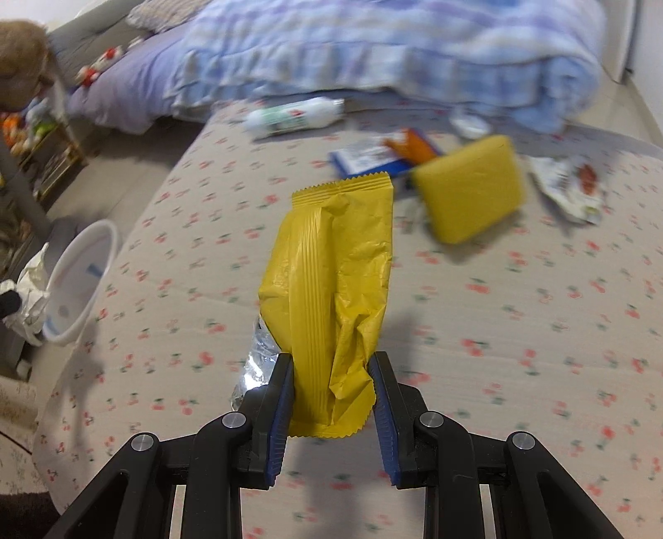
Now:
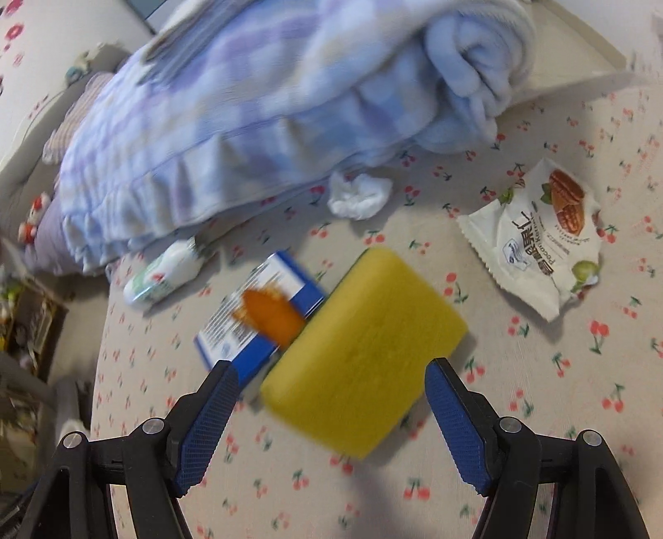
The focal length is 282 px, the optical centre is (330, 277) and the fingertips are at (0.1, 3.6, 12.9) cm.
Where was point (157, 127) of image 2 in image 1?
[355, 19]
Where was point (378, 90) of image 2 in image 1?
[513, 74]
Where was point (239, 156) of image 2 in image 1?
[415, 64]
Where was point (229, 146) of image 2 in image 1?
[413, 56]
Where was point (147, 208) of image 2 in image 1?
[310, 65]
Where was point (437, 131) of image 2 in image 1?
[528, 112]
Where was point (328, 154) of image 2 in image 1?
[464, 93]
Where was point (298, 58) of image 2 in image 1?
[476, 35]
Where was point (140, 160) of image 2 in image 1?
[324, 32]
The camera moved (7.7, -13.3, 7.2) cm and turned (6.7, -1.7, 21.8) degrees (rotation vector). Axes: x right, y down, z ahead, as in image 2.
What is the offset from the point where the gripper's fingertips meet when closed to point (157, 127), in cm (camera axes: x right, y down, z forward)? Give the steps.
Same point in image 1: (355, 19)
Lens distortion: too large to triangulate
Depth by eye: about 17.2 cm
Right of the camera: about -13.9 cm
Down from the camera: about -12.0 cm
Offset = (right, down, depth) - fingertips = (-13.9, -12.0, 17.2) - (0.1, 3.6, 12.9) = (-14.0, -15.6, 4.3) cm
Between the fingers? no
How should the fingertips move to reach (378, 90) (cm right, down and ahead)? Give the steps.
Same point in image 1: (513, 74)
Lens distortion: too large to triangulate
Depth by eye: about 14.0 cm
Right of the camera: about 2.9 cm
Down from the camera: about -11.1 cm
Offset = (right, down, depth) - fingertips = (2.9, -11.1, 14.0) - (0.1, 3.6, 12.9) = (2.8, -14.7, 1.1) cm
Between the fingers? no
